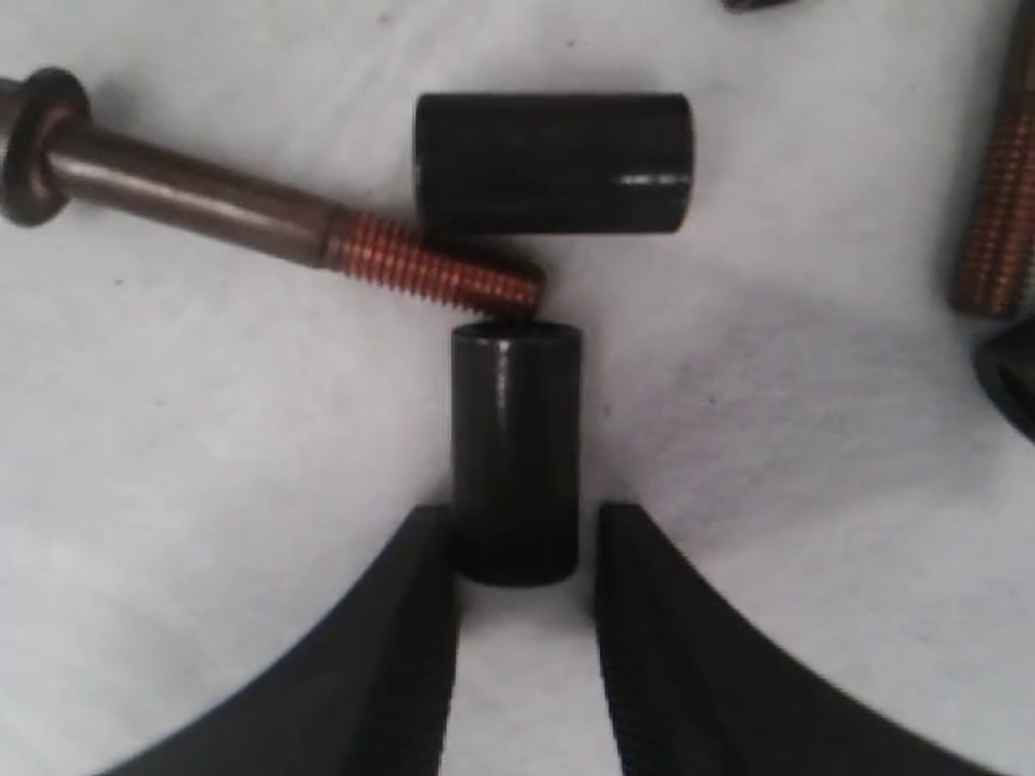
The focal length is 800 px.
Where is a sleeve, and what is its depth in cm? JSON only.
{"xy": [515, 445], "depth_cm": 9.8}
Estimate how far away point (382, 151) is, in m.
0.10
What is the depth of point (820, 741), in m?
0.06
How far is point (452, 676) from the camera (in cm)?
11.0
